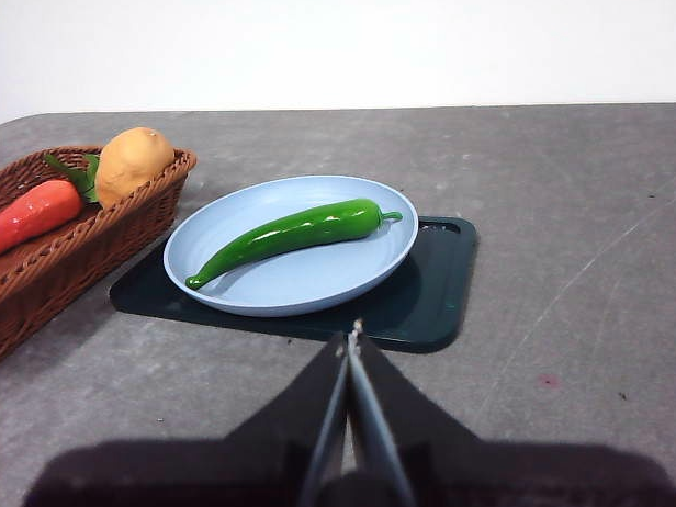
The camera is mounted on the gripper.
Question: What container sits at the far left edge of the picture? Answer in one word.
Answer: basket

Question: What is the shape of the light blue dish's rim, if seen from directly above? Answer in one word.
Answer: round

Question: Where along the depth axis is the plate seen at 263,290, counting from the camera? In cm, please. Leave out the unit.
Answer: 36.7

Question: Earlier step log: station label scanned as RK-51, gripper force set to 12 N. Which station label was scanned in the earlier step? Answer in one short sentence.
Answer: The station label scanned was RK-51.

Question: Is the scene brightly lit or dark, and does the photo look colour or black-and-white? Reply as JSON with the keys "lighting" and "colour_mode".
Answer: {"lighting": "bright", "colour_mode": "colour"}

